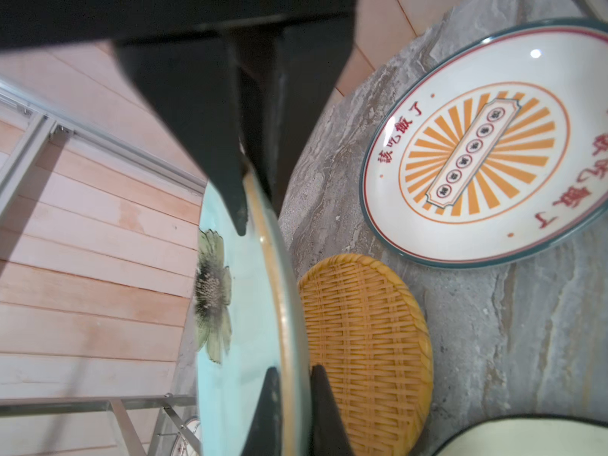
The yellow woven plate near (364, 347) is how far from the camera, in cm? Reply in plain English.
The yellow woven plate near (364, 347) lies at roughly 23.9 cm from the camera.
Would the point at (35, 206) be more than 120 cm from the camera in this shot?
No
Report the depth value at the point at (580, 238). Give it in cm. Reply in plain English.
Seen from the camera, the point at (580, 238) lies at a depth of 17.1 cm.
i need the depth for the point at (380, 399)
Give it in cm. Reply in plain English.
Seen from the camera, the point at (380, 399) lies at a depth of 21.1 cm.
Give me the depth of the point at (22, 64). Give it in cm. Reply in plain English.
The z-distance from the camera to the point at (22, 64) is 45.4 cm.
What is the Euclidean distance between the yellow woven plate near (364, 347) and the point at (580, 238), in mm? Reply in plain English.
The 3D distance between the yellow woven plate near (364, 347) and the point at (580, 238) comes to 170 mm.
